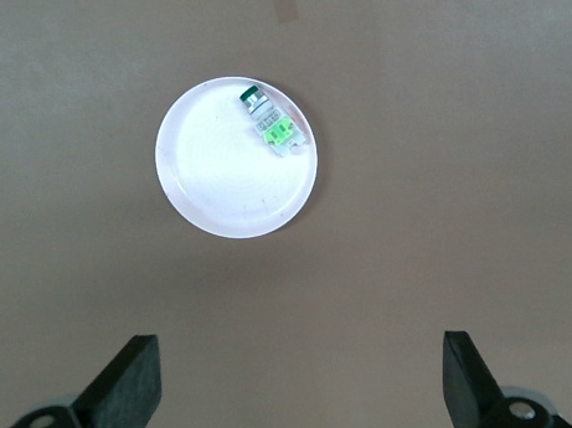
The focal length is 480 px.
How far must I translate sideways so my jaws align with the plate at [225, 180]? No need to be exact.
I'd say 12cm left.

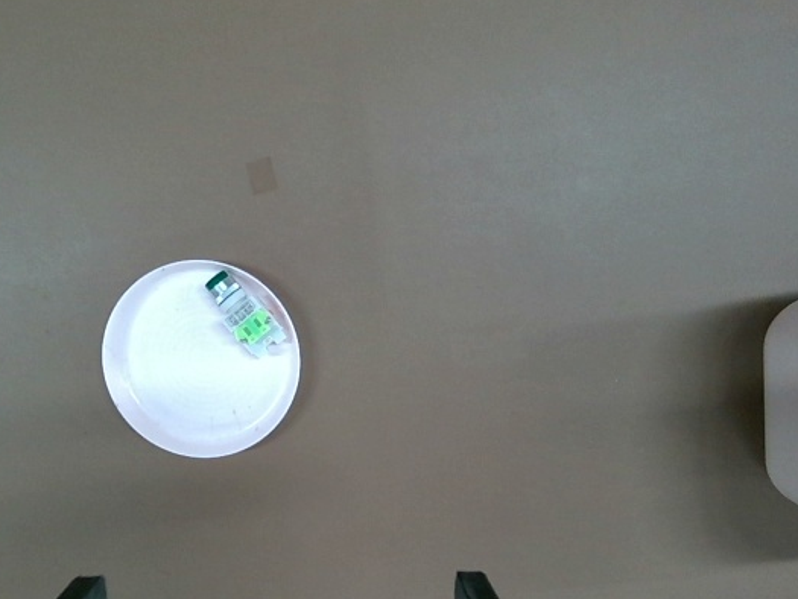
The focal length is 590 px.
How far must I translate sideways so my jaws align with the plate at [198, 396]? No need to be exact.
I'd say 11cm left.

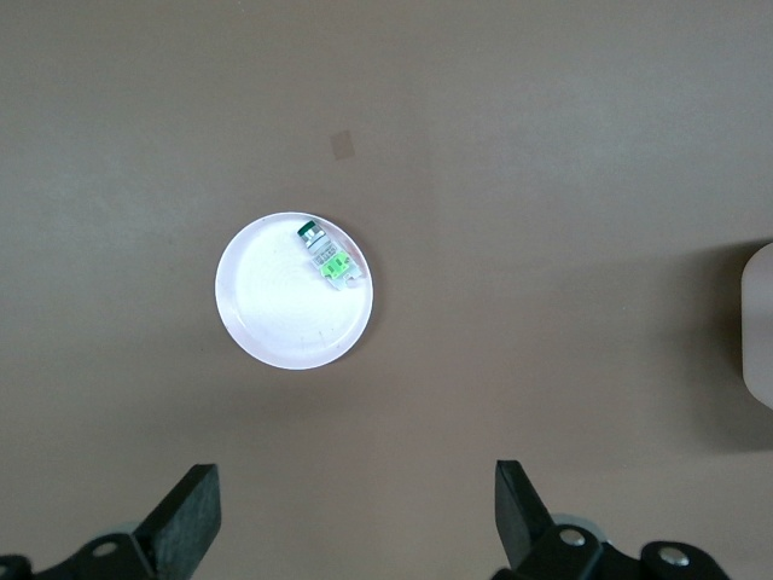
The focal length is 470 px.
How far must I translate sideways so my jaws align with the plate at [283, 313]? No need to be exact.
I'd say 12cm left.

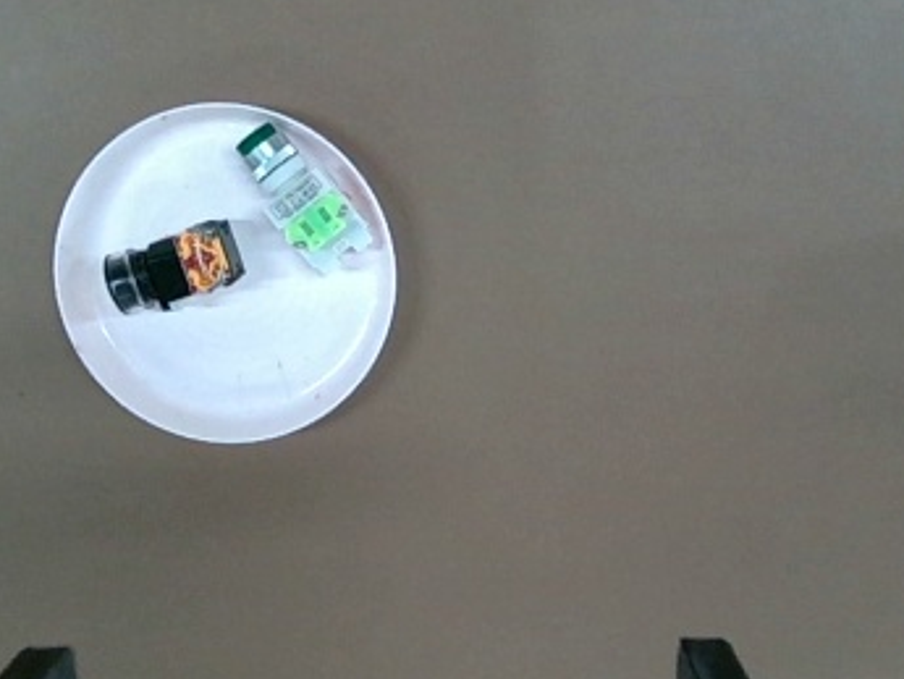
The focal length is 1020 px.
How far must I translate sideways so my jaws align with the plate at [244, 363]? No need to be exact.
I'd say 10cm left.

